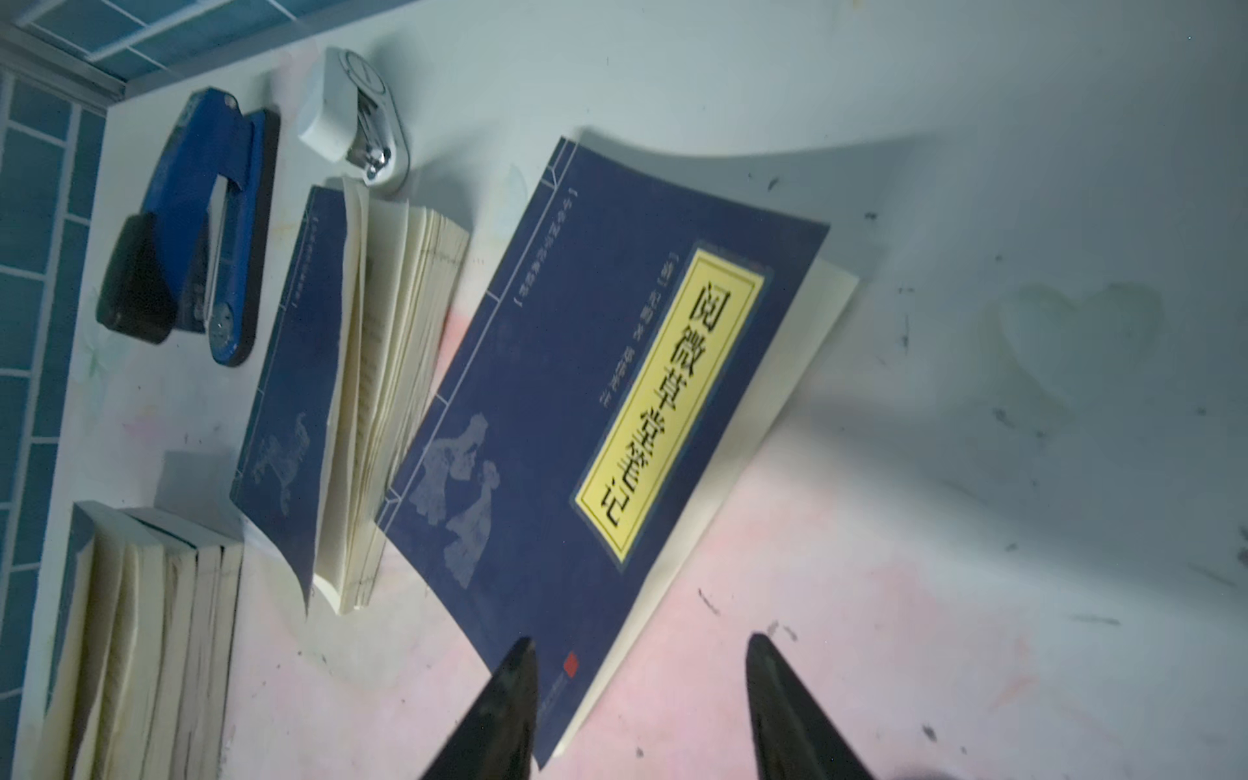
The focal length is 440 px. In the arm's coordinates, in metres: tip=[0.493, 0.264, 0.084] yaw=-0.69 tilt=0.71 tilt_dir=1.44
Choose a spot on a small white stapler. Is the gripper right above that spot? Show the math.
Small white stapler: at (348, 125)
Where the gripper would land: (704, 574)
Offset right in the image ≈ -0.160 m
Offset up in the image ≈ 0.183 m
Image right, in the arm's axes = (cos(yaw), sin(yaw)) = (cos(-0.69), sin(-0.69)) = (0.771, -0.637)
Image up, in the arm's axes = (-sin(yaw), cos(yaw)) = (0.637, 0.771)
Move = offset right * image right + offset up * image up = -0.160 * (0.771, -0.637) + 0.183 * (0.637, 0.771) = (-0.007, 0.243) m
Target = tip + move = (0.493, 0.264) + (-0.007, 0.243) = (0.486, 0.507) m
Distance to move = sqrt((-0.007)^2 + 0.243^2) = 0.243 m
Lined up (within 0.02 m)? 0.243 >= 0.02, so no
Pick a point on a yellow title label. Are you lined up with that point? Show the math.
Yellow title label: at (717, 294)
Where the gripper would land: (704, 574)
Offset right in the image ≈ 0.011 m
Offset up in the image ≈ 0.087 m
Image right, in the arm's axes = (cos(yaw), sin(yaw)) = (cos(-0.69), sin(-0.69)) = (0.771, -0.637)
Image up, in the arm's axes = (-sin(yaw), cos(yaw)) = (0.637, 0.771)
Move = offset right * image right + offset up * image up = 0.011 * (0.771, -0.637) + 0.087 * (0.637, 0.771) = (0.064, 0.060) m
Target = tip + move = (0.493, 0.264) + (0.064, 0.060) = (0.557, 0.324) m
Distance to move = sqrt(0.064^2 + 0.060^2) = 0.088 m
Lined up (within 0.02 m)? 0.088 >= 0.02, so no
